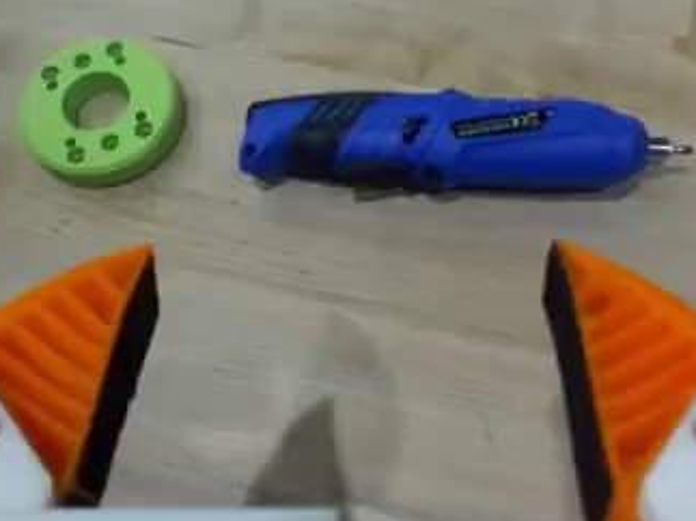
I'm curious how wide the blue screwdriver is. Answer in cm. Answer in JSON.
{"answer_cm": 5.0}
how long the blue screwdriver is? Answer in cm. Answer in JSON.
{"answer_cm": 22.7}
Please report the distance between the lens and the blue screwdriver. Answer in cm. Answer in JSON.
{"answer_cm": 38.7}
